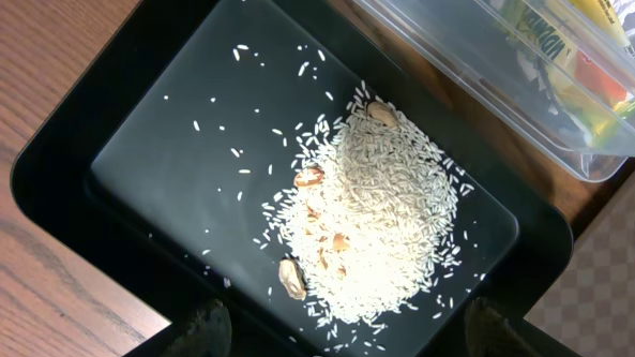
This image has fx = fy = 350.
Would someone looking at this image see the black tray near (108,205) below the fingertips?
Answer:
No.
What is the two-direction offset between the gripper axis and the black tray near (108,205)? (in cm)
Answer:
Left 15 cm, down 3 cm.
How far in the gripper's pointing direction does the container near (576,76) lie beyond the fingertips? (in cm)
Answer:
11 cm.
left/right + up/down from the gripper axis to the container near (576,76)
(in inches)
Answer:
Right 5 in, up 2 in.
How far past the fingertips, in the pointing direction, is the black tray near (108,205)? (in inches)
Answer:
5 in.
